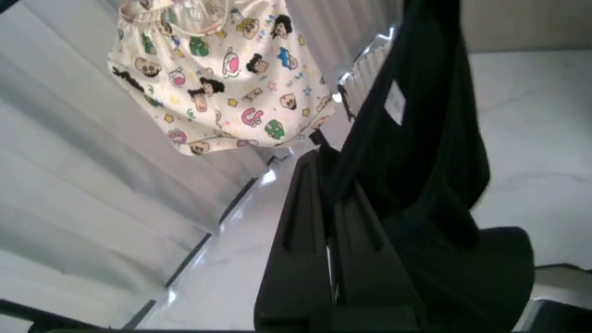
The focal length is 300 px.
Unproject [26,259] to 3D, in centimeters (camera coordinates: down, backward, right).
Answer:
(31.9, -105.7, -95.4)

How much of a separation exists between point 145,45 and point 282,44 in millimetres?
282

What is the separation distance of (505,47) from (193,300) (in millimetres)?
1800

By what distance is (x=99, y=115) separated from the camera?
1.103 m

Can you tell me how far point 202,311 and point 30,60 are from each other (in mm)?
1111

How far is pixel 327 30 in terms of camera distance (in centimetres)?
159.6

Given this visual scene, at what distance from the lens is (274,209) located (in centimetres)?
144.5

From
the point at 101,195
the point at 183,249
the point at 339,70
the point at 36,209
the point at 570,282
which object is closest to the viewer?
the point at 570,282

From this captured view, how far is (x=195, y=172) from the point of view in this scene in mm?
1437

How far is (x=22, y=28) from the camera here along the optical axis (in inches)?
34.73

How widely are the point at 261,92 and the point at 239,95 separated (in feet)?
0.167

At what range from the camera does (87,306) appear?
1.260m

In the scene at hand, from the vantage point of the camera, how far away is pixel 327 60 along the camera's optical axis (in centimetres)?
168.5

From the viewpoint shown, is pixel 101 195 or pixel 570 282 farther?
pixel 101 195

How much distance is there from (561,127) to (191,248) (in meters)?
1.616

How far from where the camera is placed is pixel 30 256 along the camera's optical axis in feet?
3.494

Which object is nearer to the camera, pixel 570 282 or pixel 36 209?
pixel 570 282

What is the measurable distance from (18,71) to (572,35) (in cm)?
194.9

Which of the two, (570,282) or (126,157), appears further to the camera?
(126,157)

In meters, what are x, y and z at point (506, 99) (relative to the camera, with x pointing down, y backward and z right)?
(-0.286, -1.189, 0.861)

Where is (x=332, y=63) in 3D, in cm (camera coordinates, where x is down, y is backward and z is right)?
(-61.6, -171.9, 22.7)

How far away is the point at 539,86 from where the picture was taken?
3.780ft

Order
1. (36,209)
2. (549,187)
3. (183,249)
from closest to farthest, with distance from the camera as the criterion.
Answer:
(549,187) → (36,209) → (183,249)
